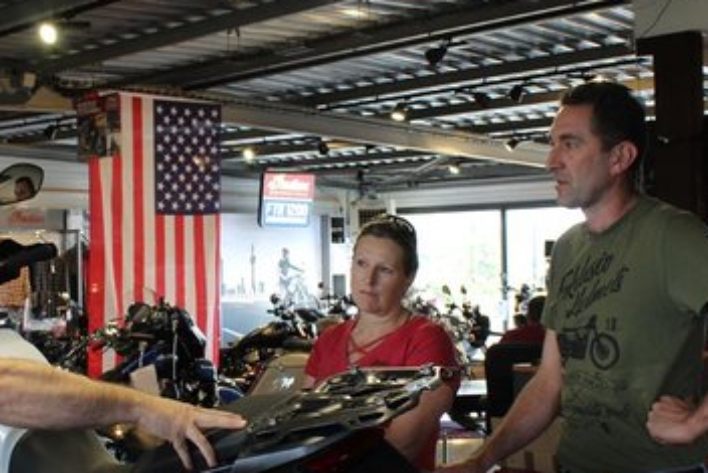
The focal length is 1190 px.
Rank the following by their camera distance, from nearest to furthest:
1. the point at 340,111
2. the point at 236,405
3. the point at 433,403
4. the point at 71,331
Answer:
the point at 236,405 < the point at 433,403 < the point at 71,331 < the point at 340,111

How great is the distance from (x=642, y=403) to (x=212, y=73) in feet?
26.2

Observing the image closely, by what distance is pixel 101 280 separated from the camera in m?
9.70

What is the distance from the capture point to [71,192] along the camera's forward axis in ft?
57.8

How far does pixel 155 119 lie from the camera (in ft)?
33.5

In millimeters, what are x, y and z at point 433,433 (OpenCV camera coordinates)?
(191, 480, 2919)

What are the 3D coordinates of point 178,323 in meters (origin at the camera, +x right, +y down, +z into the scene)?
(-0.84, 0.41, 5.65)

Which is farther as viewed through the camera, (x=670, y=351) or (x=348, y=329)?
(x=348, y=329)

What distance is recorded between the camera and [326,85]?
11567 mm

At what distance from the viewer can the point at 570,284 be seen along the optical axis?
266cm

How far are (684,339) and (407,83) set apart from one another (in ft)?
28.9

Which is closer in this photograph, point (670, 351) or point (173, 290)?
point (670, 351)

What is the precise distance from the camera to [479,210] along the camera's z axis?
76.2ft

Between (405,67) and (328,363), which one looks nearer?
(328,363)

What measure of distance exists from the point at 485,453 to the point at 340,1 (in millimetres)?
5109

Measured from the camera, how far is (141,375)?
5.18 m

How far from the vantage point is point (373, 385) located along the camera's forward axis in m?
2.12

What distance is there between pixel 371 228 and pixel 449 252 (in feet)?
68.8

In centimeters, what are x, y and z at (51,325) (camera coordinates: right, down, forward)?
(-264, 77, 1022)

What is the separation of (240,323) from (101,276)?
395 centimetres

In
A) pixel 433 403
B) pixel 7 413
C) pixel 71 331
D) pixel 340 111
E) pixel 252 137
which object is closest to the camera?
pixel 7 413

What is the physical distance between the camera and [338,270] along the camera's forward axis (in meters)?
23.8

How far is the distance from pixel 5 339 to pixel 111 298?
6.94 metres
